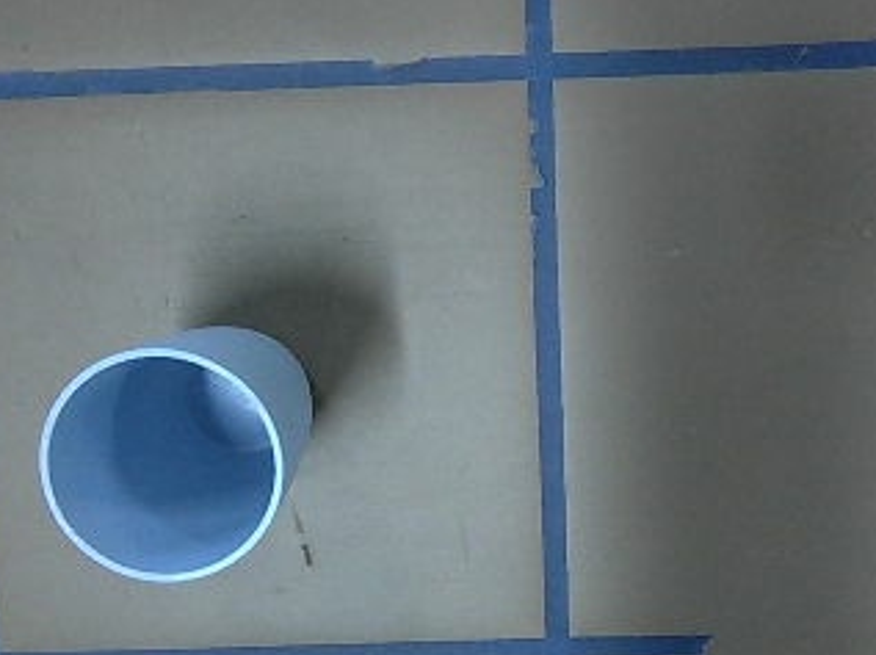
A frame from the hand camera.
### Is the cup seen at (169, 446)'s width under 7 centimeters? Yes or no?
No

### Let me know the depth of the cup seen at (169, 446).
About 50.4 centimeters

